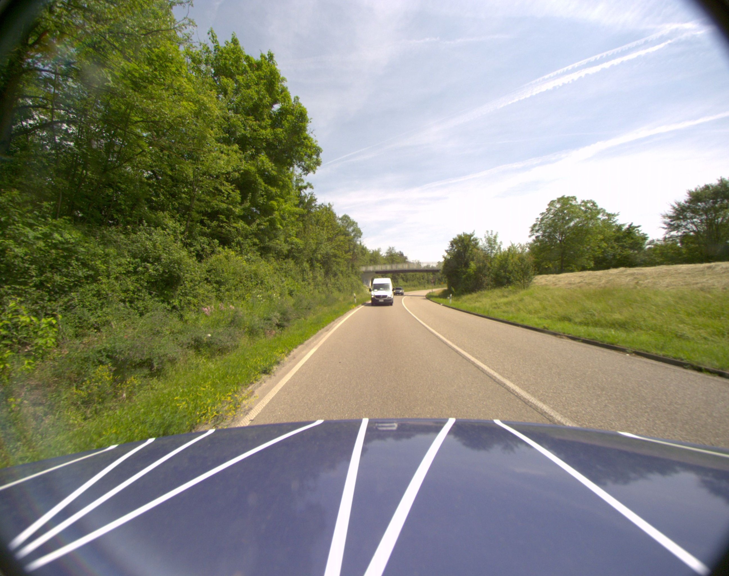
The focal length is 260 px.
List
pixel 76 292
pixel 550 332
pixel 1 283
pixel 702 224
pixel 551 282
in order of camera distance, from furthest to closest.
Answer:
pixel 702 224 → pixel 551 282 → pixel 550 332 → pixel 76 292 → pixel 1 283

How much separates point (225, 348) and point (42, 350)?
3.02 metres

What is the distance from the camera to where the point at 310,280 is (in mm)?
22075

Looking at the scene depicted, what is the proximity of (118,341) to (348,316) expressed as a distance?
11.4m

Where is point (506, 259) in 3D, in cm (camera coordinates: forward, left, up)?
(2505, -1374, 305)

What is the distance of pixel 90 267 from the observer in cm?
506

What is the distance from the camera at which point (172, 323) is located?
22.1 feet

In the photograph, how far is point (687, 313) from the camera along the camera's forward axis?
7.90 meters

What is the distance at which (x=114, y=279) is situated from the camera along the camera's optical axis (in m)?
5.68

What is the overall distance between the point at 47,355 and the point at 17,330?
2.23 feet

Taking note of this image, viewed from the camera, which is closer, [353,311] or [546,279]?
[353,311]

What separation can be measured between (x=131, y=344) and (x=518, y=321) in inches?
507

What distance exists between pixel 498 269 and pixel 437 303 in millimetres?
6702

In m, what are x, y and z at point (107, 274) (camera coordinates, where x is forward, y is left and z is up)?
(5.59, 5.64, 0.35)

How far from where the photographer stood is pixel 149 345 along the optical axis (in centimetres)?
506

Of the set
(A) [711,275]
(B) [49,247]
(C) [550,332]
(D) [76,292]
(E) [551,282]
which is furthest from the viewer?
(E) [551,282]

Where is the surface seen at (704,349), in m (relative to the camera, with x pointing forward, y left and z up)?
(6.16, -8.16, -1.40)

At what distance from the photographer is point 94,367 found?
3.98m

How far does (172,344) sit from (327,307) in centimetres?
1414

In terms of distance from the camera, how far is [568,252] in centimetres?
3218

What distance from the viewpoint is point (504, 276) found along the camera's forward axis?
2570cm

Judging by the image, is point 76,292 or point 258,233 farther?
point 258,233

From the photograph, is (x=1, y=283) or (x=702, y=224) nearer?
(x=1, y=283)
